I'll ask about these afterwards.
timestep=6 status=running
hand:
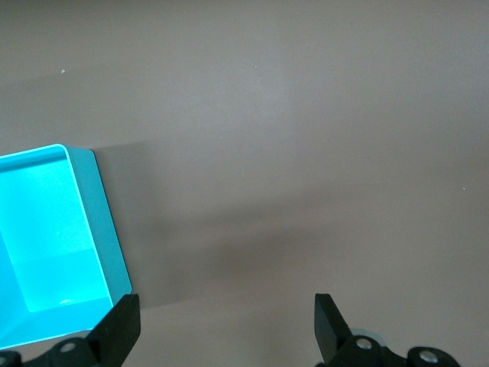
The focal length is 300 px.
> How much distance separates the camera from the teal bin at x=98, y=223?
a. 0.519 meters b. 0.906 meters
a.
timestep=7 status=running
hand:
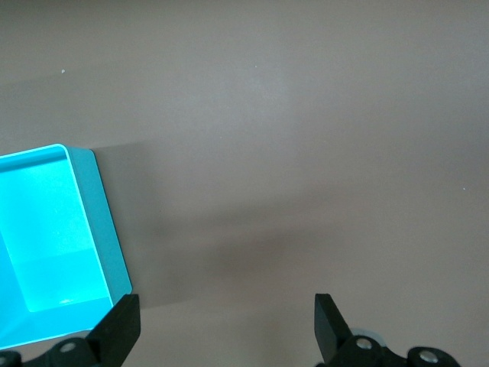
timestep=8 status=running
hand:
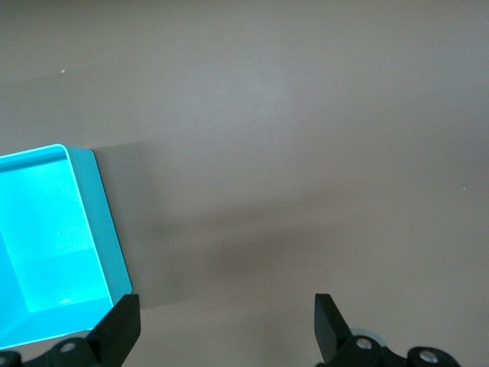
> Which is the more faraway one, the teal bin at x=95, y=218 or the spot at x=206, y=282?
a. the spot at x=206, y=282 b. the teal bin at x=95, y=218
a.
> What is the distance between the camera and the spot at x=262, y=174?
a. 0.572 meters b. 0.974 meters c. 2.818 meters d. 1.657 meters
a.
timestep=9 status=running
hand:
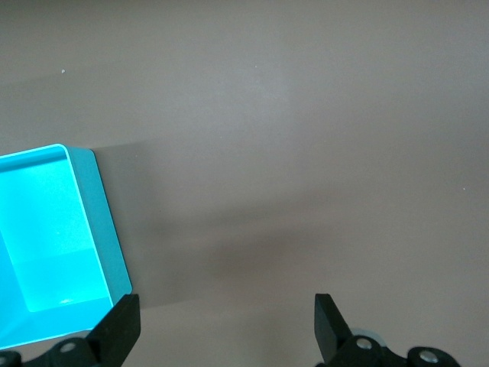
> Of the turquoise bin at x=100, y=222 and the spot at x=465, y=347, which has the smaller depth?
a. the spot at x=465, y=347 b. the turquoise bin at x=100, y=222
b.
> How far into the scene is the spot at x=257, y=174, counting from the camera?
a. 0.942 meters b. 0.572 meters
b.
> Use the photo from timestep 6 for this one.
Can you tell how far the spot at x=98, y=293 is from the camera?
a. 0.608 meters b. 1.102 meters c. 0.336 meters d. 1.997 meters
a.
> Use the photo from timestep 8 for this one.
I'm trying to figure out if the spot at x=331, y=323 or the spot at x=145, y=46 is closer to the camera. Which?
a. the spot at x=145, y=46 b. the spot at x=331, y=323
b.
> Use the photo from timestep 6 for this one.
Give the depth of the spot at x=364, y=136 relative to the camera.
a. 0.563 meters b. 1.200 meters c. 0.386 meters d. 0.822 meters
a.
